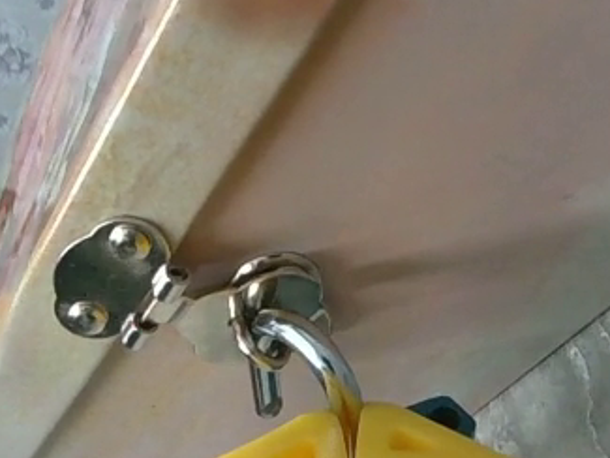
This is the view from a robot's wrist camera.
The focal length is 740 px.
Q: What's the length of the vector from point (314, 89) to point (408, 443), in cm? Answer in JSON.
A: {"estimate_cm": 4.1}
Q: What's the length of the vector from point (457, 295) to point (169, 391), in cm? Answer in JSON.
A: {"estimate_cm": 5.0}
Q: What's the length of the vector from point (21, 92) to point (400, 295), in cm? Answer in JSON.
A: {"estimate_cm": 63.9}
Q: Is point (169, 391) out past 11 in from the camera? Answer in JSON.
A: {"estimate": false}
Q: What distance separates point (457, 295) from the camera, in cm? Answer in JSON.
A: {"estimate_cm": 11.2}
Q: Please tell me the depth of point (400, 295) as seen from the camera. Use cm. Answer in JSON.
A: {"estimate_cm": 11.0}
